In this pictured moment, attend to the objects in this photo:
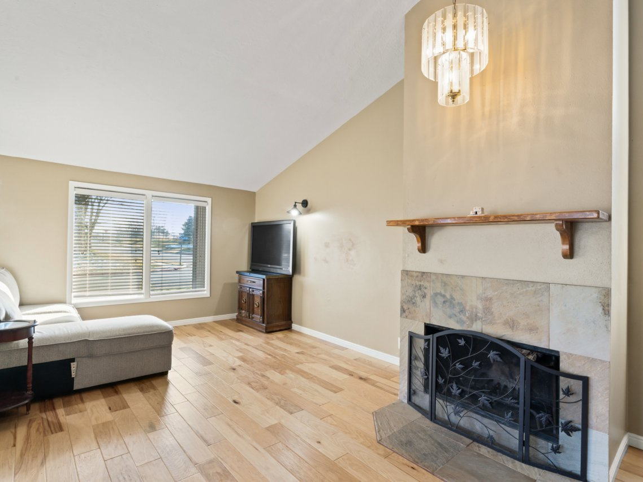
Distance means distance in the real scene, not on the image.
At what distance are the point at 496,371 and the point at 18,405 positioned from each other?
120 inches

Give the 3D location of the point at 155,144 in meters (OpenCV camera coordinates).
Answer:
(-1.91, -1.12, 4.01)

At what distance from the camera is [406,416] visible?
7.73ft

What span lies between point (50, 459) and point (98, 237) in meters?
3.14

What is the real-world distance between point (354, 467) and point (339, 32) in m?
3.10

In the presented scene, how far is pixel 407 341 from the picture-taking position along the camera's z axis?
8.42ft

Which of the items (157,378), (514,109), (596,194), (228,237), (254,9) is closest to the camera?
(596,194)

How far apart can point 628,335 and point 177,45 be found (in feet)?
12.3

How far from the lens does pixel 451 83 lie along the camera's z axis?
1924 mm

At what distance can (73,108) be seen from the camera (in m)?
3.21

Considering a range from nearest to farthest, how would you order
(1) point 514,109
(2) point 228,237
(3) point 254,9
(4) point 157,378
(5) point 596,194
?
(5) point 596,194 → (1) point 514,109 → (3) point 254,9 → (4) point 157,378 → (2) point 228,237

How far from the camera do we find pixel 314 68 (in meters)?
3.14

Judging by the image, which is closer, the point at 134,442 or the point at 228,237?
the point at 134,442

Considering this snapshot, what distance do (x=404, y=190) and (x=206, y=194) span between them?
3.53 m

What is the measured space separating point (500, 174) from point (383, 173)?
1.58 m

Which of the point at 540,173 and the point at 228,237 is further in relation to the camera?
the point at 228,237

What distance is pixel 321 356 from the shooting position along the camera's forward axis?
3.71m

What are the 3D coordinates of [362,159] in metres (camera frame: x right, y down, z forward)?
(0.47, -0.92, 3.83)

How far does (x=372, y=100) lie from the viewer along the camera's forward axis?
3.73 metres

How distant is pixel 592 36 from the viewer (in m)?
1.76

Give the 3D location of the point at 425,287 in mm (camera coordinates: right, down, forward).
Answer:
(764, 343, 2461)

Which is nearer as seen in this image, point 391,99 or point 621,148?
point 621,148

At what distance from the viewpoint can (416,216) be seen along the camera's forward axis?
256 cm
